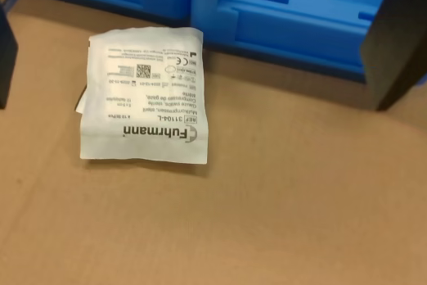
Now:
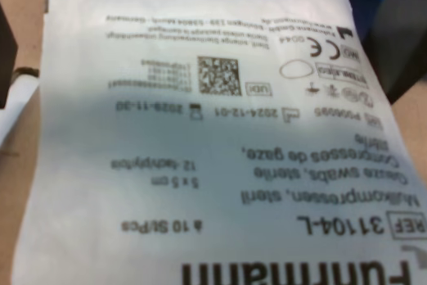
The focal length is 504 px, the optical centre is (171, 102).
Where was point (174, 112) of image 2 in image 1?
[126, 83]
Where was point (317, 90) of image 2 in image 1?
[174, 77]
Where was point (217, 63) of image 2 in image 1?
[143, 66]
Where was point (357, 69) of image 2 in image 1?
[193, 68]
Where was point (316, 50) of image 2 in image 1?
[178, 62]
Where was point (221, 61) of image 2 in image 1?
[144, 66]
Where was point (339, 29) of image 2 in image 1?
[190, 53]
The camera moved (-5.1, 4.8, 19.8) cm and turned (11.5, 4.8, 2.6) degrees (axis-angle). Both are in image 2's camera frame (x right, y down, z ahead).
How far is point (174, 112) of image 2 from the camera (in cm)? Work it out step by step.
In image 1: (126, 83)
Lens distortion: small
With the camera's turn undone = (126, 83) rotated by (-11.5, -4.8, -2.6) degrees = (84, 188)
Disparity in x = 84 − 174 = -90 px
Pixels from centre = 84 − 171 = -87 px
Depth = (focal length × move right − pixels from centre × move ahead) / disparity = (504 × (-5.1) − (-87) × 19.8) / (-90) = (-2570.4 − (-1722.6)) / (-90) = -847.8 / (-90) = 9.4 cm
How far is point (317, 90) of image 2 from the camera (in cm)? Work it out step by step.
In image 1: (174, 77)
Lens distortion: small
With the camera's turn undone = (174, 77) rotated by (-11.5, -4.8, -2.6) degrees = (133, 180)
Disparity in x = 133 − 317 = -184 px
Pixels from centre = 133 − 171 = -38 px
Depth = (focal length × move right − pixels from centre × move ahead) / disparity = (504 × (-5.1) − (-38) × 19.8) / (-184) = (-2570.4 − (-752.4)) / (-184) = -1818 / (-184) = 9.9 cm
